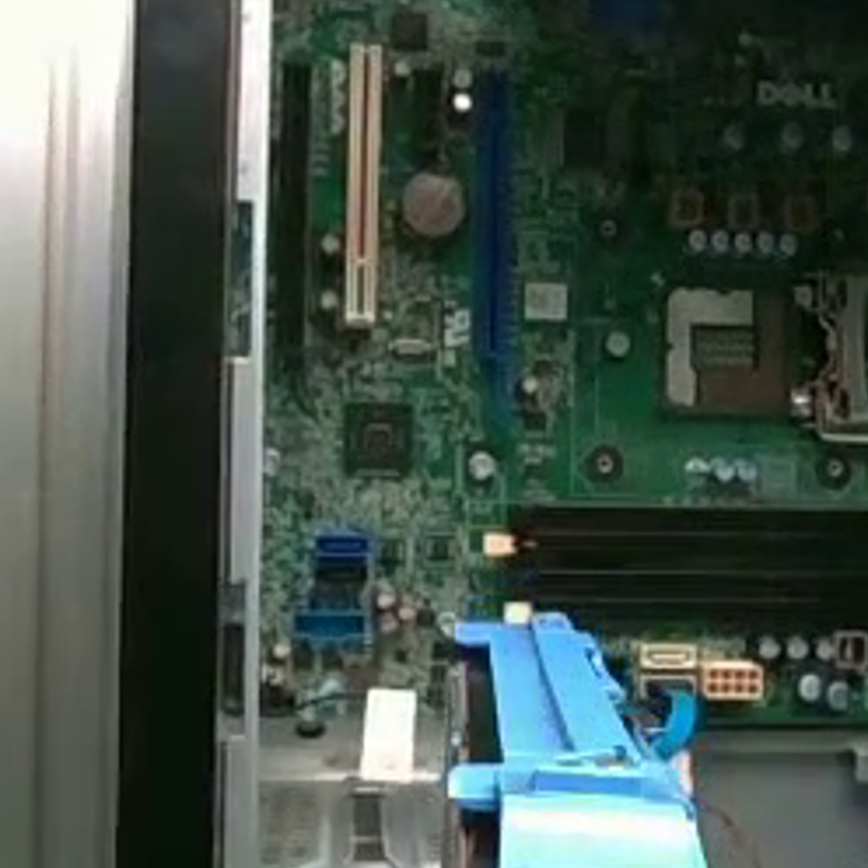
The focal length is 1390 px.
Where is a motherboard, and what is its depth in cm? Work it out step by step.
Pixel: (649, 327)
Opposite edges: (639, 689), (656, 17)
Size in pixels = sqrt((656 - 639)^2 + (689 - 17)^2) = 672 px
Actual size: about 21.4 cm
Distance = focal length * actual size / size in pixels = 1390 * 21.4 / 672 = 44.3 cm
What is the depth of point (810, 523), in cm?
43.7
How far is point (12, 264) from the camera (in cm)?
44.0
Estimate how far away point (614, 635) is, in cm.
43.5
